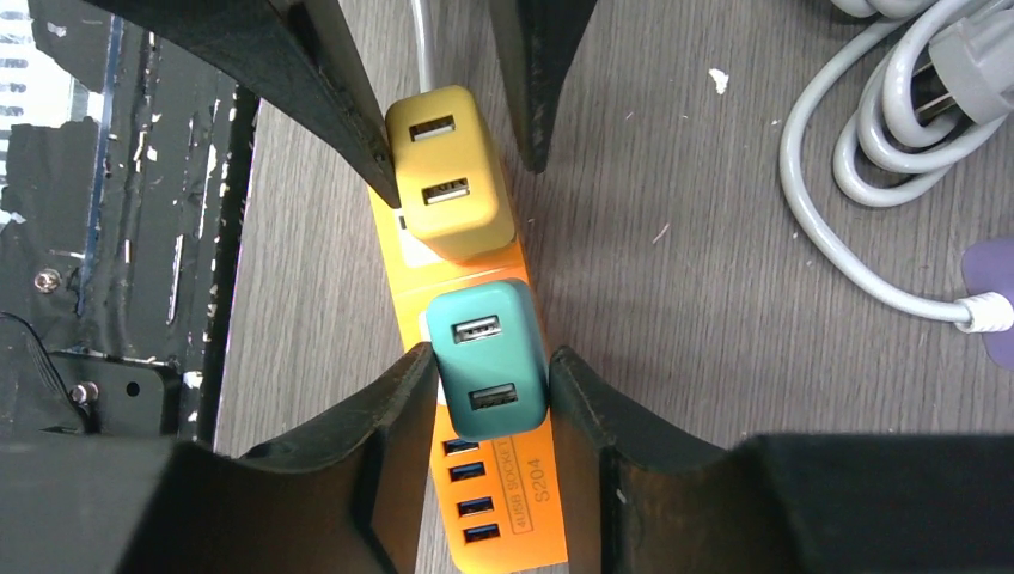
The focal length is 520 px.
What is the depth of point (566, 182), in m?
0.208
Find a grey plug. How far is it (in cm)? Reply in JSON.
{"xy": [973, 47], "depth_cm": 15.5}
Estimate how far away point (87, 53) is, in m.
0.230
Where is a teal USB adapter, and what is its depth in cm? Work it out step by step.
Position in the image: (480, 317)
Opposite edges: (473, 286), (510, 435)
Size in the image = sqrt((510 - 473)^2 + (435 - 286)^2) = 154 px
Real size: about 3.9 cm
Depth = focal length * real size / size in the image = 520 * 3.9 / 154 = 13.2 cm
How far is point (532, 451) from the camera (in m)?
0.175
